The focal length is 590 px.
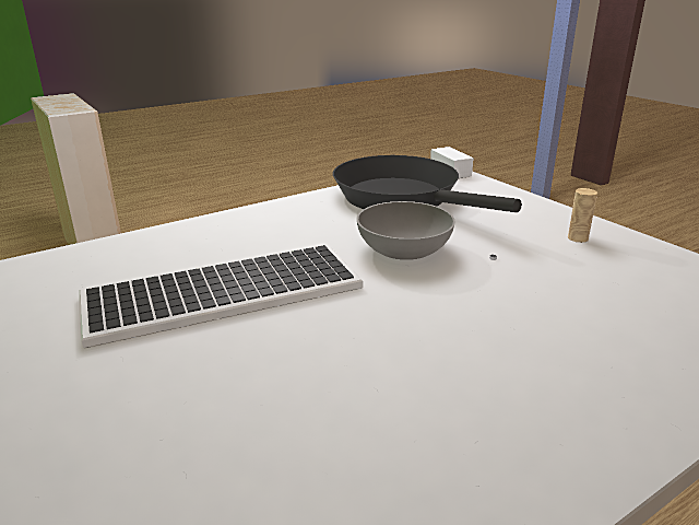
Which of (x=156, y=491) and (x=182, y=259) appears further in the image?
(x=182, y=259)

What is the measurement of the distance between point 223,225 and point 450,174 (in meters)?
0.447

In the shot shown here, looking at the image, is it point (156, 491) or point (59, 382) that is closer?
point (156, 491)

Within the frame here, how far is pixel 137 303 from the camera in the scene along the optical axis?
0.754 metres

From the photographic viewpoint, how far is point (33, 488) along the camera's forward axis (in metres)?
0.510

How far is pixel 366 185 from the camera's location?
1.192 meters

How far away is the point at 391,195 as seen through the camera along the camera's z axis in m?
1.027

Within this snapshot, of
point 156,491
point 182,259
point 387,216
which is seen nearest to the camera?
point 156,491

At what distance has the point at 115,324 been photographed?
2.332 feet

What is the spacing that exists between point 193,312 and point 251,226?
11.92 inches

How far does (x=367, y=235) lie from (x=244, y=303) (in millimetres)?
216

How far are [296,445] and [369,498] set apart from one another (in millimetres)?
90

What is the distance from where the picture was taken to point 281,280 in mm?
807

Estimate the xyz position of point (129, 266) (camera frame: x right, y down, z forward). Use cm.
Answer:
(-32.7, 0.6, 88.5)

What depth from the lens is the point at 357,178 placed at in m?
1.206

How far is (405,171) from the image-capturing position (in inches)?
48.40

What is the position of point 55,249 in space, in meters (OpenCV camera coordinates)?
(-0.463, -0.020, 0.938)

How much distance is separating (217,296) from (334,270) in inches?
6.62

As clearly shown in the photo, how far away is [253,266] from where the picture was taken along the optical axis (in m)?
0.845

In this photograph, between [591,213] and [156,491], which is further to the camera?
[591,213]

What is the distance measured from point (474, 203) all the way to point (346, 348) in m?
0.404

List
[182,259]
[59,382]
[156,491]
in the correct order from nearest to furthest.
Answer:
1. [156,491]
2. [59,382]
3. [182,259]

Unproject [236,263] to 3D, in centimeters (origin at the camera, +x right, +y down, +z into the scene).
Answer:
(-16.3, 0.1, 85.5)
